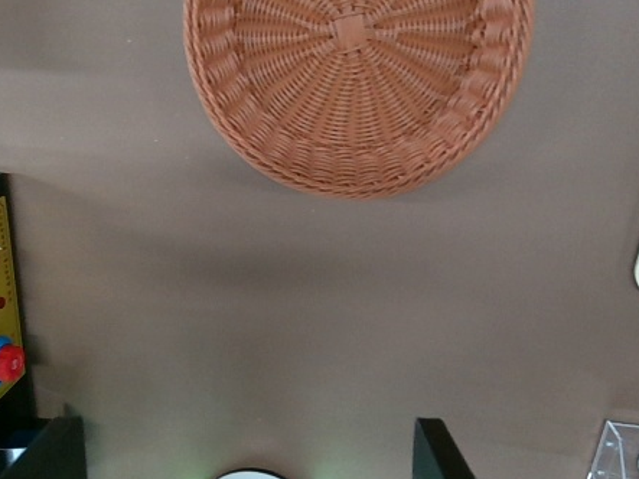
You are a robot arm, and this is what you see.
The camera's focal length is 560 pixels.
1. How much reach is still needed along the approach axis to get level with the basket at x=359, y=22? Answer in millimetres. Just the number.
387
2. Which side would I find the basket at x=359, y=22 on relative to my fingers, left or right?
right
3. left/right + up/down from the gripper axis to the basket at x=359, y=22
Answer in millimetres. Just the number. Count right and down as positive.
74, -198
